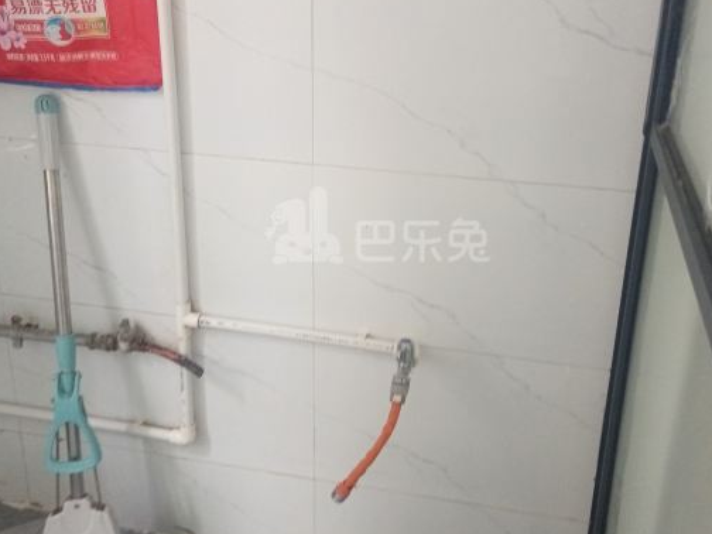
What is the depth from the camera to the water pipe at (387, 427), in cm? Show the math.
Opposite edges: (412, 340), (341, 503)
Actual size across the line of sight ≈ 29.5 cm
Size in the image = √((412 − 341)² + (503 − 340)²) = 178 px
Focal length ≈ 850 px
Depth = focal length × actual size ÷ size in the image = 850 × 29.5 ÷ 178 = 140.9 cm
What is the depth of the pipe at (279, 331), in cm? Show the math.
Opposite edges: (183, 319), (399, 347)
Actual size across the line of sight ≈ 36.7 cm
Size in the image = √((399 − 183)² + (347 − 319)²) = 218 px
Depth = focal length × actual size ÷ size in the image = 850 × 36.7 ÷ 218 = 143.1 cm
